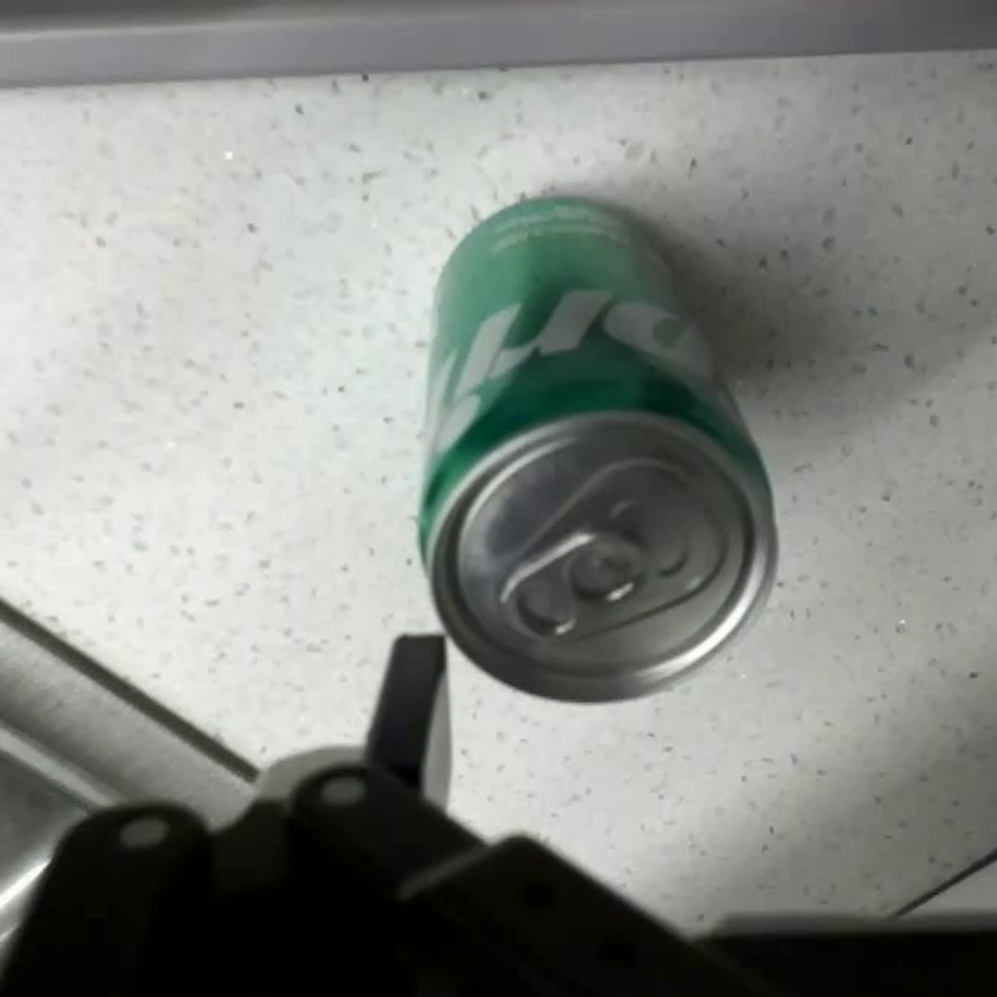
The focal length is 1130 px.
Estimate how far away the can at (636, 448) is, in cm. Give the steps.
Real size ≈ 5.0 cm
Endpoints: (425, 448), (755, 448)
Size in pixels = 755 - 425 = 330 px
Distance from the camera = focal length · real size / size in pixels = 1130 · 5.0 / 330 = 17.1 cm
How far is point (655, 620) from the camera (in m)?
0.180
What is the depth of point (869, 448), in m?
0.285
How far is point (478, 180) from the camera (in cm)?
24.4
